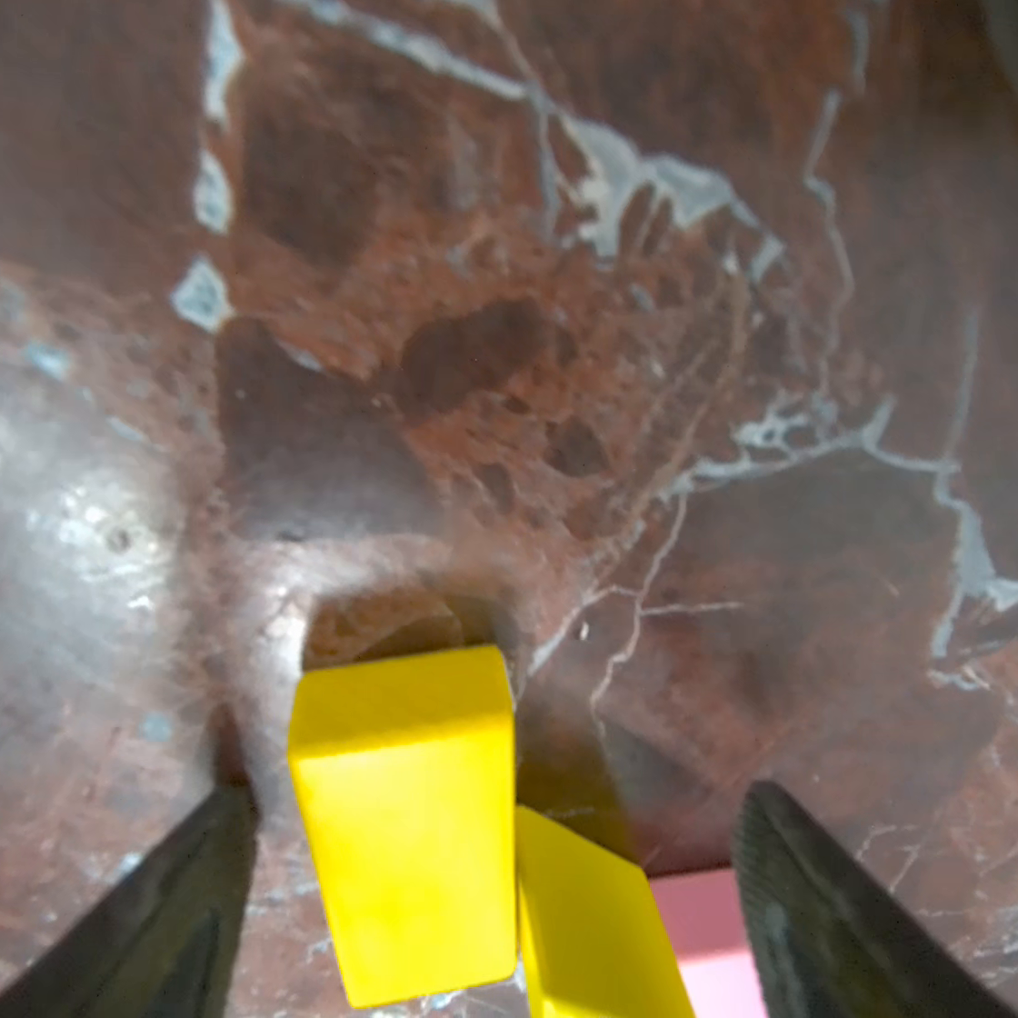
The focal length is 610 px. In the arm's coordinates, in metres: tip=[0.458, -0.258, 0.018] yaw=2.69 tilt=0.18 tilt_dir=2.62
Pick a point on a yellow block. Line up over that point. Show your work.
Yellow block: at (409, 824)
Where the gripper would land: (495, 816)
Offset right in the picture ≈ -0.014 m
Offset up in the picture ≈ 0.010 m
Picture right, in the arm's axes = (cos(yaw), sin(yaw)) = (cos(2.69), sin(2.69)) = (-0.900, 0.436)
Picture up, in the arm's axes = (-sin(yaw), cos(yaw)) = (-0.436, -0.900)
Move = offset right × picture right + offset up × picture up = -0.014 × (-0.900, 0.436) + 0.010 × (-0.436, -0.900) = (0.008, -0.015) m
Target = tip + move = (0.458, -0.258) + (0.008, -0.015) = (0.466, -0.273) m
Length of the move = √(0.008² + (-0.015)²) = 0.017 m
Lined up to begin with (within 0.02 m)? 0.017 < 0.02, so yes
